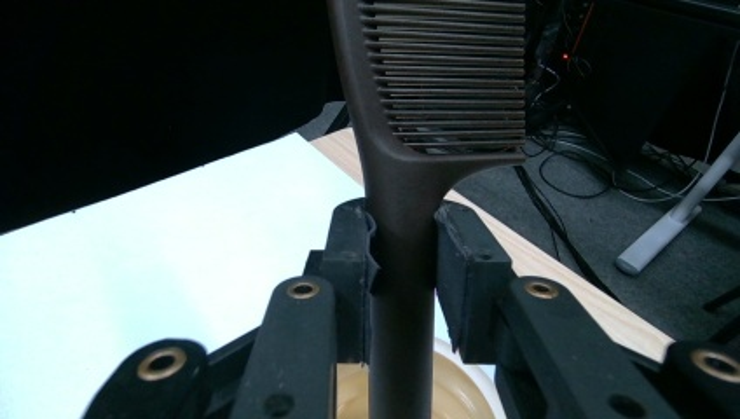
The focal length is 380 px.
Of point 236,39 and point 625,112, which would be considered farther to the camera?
point 625,112

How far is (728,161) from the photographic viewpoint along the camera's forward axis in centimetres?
112.6

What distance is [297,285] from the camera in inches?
2.88

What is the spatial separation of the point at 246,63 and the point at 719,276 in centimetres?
149.2

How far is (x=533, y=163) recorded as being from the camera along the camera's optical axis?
1.60m

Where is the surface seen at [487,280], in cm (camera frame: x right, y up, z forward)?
(2.4, -1.4, 7.5)

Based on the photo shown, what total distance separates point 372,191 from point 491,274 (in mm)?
38

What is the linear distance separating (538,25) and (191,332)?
1761 mm

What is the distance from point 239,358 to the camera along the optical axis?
0.07 m

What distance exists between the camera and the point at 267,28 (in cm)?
67.2

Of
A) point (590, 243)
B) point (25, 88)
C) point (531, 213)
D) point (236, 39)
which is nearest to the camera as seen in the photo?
point (25, 88)

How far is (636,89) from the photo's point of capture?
1288 mm

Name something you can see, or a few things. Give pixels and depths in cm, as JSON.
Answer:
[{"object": "comb", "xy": [402, 166], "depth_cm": 9.4}]

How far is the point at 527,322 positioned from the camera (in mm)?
63

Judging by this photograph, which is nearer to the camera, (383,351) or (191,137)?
(383,351)

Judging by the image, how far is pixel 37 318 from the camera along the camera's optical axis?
27.4 cm

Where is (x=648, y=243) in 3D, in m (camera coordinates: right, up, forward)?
(0.905, -0.112, 1.222)

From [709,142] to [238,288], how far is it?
166.1 centimetres
